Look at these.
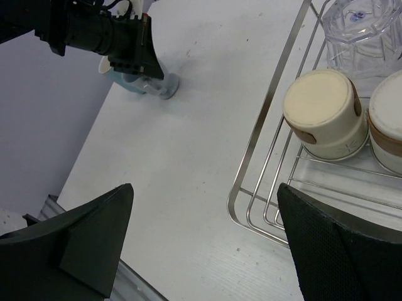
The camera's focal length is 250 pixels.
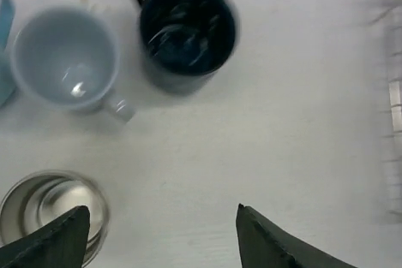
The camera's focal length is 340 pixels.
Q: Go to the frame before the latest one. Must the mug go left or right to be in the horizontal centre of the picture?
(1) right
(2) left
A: 2
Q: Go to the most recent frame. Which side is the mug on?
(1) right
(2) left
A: 2
